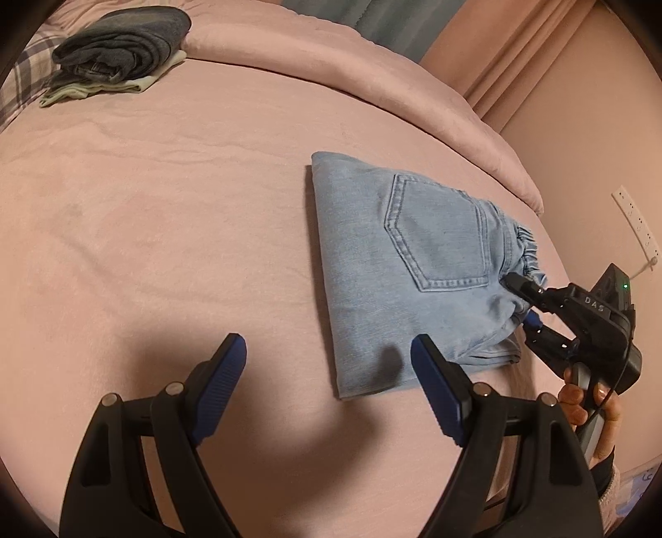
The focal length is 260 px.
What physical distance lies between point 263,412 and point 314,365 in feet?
0.13

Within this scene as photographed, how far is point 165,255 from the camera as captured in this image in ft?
0.43

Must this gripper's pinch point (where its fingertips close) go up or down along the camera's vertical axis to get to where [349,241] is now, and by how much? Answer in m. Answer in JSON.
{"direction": "up", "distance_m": 0.052}

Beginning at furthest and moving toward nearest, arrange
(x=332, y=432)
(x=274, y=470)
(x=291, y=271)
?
(x=291, y=271), (x=332, y=432), (x=274, y=470)

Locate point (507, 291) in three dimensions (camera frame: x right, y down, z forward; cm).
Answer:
(15.7, 2.0, 18.8)

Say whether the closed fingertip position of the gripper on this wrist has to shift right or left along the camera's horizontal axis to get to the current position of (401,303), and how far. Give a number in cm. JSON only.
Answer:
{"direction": "right", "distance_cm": 4.2}

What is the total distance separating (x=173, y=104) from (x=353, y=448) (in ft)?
1.22

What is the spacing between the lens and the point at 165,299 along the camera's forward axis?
0.12m

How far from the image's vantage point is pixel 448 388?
0.07 metres

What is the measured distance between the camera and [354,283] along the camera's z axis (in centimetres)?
14.7

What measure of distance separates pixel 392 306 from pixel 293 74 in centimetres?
46.9

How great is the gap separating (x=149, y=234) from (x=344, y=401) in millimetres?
156

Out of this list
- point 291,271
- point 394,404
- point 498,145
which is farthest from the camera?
point 498,145

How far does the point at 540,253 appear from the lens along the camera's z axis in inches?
18.63

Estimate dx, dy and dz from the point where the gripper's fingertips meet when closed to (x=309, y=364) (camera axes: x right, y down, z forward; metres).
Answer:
(-0.012, 0.018, 0.004)

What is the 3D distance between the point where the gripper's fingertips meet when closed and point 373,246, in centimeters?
6.3

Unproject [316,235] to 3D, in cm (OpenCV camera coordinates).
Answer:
(-1.1, -2.5, 19.1)

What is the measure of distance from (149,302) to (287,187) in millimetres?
143

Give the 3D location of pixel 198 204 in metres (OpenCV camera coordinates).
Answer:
(-0.094, -0.046, 0.161)

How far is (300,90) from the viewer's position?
1.159ft

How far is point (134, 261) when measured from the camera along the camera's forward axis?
119 mm

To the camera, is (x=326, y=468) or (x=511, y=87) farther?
(x=511, y=87)

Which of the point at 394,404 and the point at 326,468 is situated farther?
the point at 394,404

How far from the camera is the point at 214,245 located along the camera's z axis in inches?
5.91

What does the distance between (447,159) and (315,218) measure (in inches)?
15.97

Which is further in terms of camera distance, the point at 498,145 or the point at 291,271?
the point at 498,145

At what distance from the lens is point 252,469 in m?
0.09
